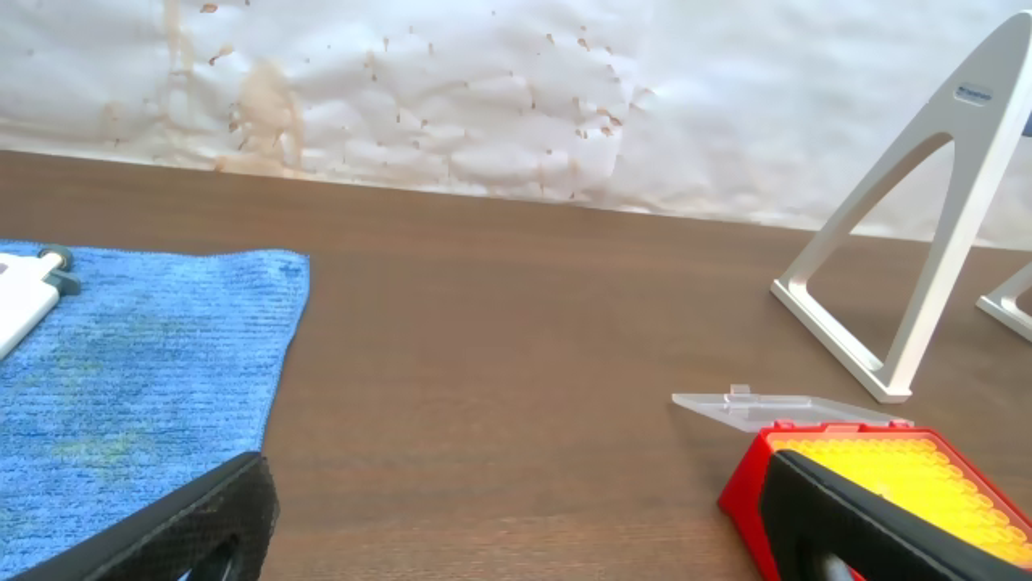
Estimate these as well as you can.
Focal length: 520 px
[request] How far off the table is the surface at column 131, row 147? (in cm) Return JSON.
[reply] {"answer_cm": 1.5}
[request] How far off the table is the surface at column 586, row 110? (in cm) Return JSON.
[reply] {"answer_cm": 11.5}
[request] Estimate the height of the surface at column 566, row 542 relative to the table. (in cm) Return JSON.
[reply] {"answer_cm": 0.0}
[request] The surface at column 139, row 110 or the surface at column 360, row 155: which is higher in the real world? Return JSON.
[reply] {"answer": "surface at column 139, row 110"}
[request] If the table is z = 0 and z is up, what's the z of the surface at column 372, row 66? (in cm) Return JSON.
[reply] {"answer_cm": 12.8}
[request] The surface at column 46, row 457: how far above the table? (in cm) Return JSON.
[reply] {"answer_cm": 0.0}
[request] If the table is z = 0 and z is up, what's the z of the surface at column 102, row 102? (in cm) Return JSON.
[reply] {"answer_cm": 5.8}
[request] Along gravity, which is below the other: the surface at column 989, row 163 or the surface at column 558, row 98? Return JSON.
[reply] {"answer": "surface at column 558, row 98"}
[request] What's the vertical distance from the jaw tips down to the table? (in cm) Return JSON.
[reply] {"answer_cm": 16.8}
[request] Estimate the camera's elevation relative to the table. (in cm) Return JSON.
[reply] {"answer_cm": 25.0}
